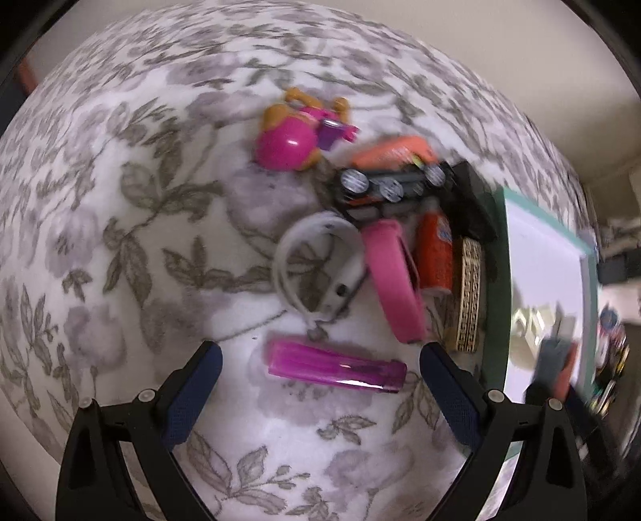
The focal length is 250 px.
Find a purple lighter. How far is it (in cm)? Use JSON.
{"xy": [336, 368], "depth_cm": 11.9}
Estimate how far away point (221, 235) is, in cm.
13.3
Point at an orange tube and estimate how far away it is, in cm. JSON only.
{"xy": [434, 252], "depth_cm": 13.7}
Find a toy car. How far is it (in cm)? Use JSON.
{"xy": [384, 186], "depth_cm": 10.7}
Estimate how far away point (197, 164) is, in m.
0.14
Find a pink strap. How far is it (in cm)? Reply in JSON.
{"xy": [395, 280], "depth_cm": 10.1}
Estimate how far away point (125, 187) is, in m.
0.12
